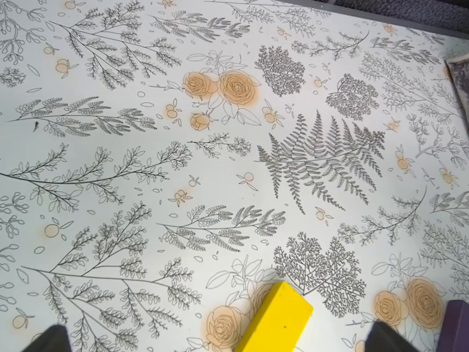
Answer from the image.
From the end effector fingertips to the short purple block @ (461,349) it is 10.7 inches.
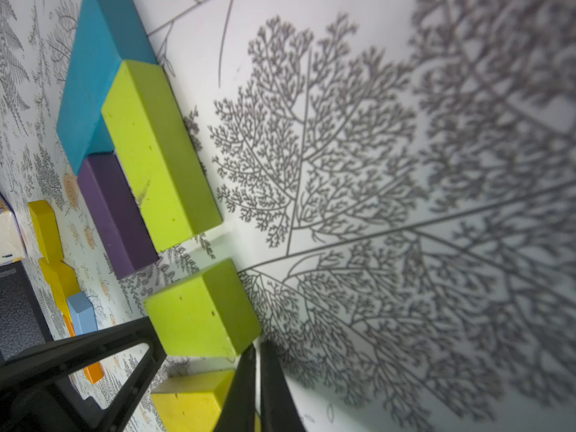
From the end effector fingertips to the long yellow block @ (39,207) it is 11.2 inches.
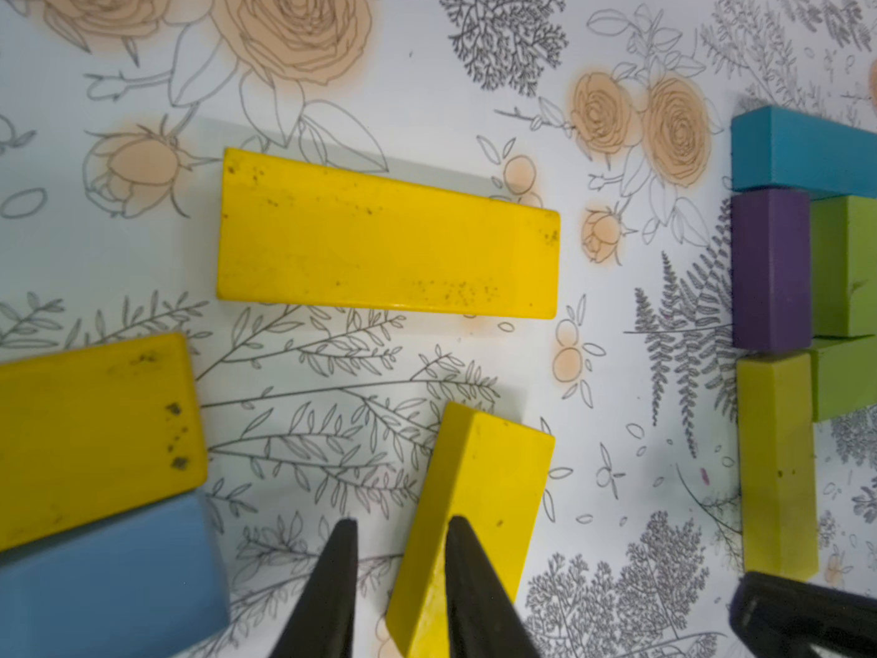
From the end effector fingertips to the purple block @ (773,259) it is 6.9 inches.
